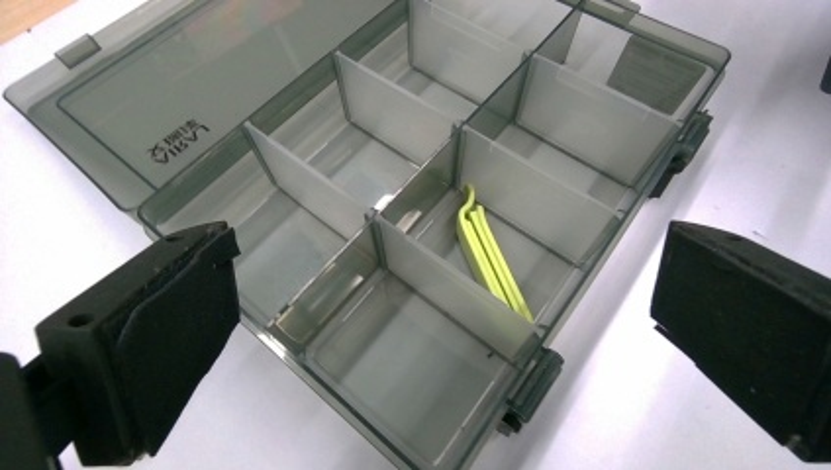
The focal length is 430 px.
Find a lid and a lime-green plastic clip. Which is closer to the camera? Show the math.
Lid: pixel (147, 89), depth: about 22.4 cm
Lime-green plastic clip: pixel (481, 247), depth: about 16.5 cm
Compare the depths: 16.5 < 22.4
Closer to the camera: lime-green plastic clip
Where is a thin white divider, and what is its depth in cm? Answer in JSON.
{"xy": [310, 188], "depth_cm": 16.0}
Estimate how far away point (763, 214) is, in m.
0.182
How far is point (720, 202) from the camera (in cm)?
18.6
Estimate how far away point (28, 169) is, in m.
0.202
